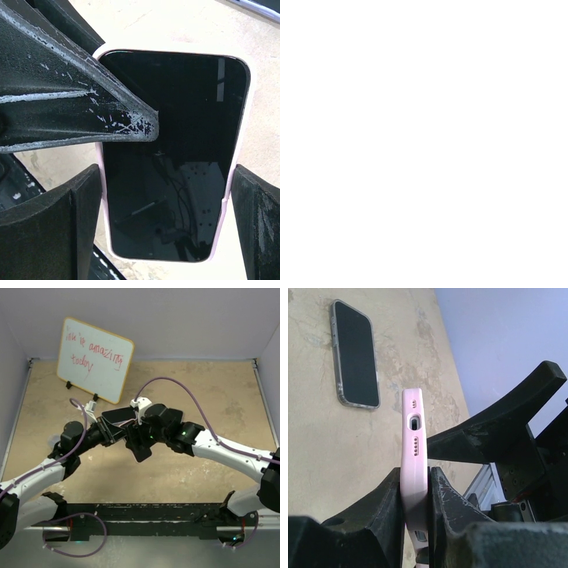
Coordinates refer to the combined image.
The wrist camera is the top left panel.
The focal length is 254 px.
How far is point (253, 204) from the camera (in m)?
0.106
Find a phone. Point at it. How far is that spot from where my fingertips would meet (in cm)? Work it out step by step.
Where the fingertips would meet: pixel (167, 170), depth ≈ 15.0 cm
Phone: pixel (174, 146), depth ≈ 12.9 cm
Ahead = object depth − fingertip depth = 12.9 − 15.0 = -2.1 cm
Right of the fingertips ≈ 0.4 cm
Down from the fingertips ≈ -1.4 cm
Straight-line distance = √(ahead² + right² + down²) = √((-2.1)² + 0.4² + (-1.4)²) = 2.6 cm
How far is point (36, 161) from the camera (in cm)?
34.7
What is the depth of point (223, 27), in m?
0.279
